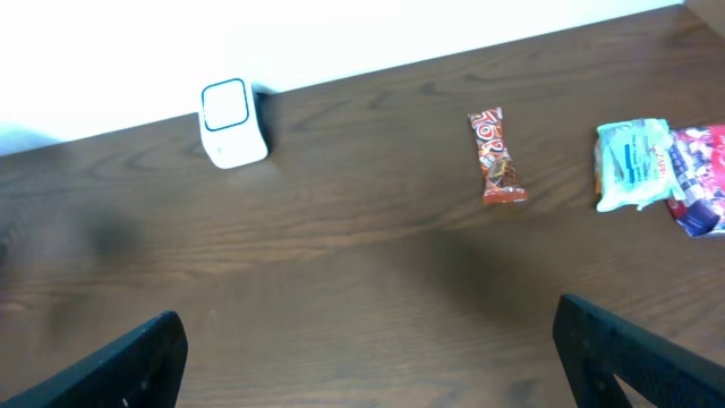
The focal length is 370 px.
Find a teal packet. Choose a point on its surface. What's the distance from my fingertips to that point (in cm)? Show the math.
Where the fingertips would meet: pixel (358, 337), depth ≈ 9.5 cm
Teal packet: pixel (632, 163), depth ≈ 41.3 cm
Ahead = object depth − fingertip depth = 41.3 − 9.5 = 31.8 cm
Right of the fingertips ≈ 31.0 cm
Down from the fingertips ≈ -7.9 cm
Straight-line distance = √(ahead² + right² + down²) = √(31.8² + 31.0² + (-7.9)²) = 45.1 cm
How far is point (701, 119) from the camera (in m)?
0.489
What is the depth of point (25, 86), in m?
0.614
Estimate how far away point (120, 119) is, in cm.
68.7
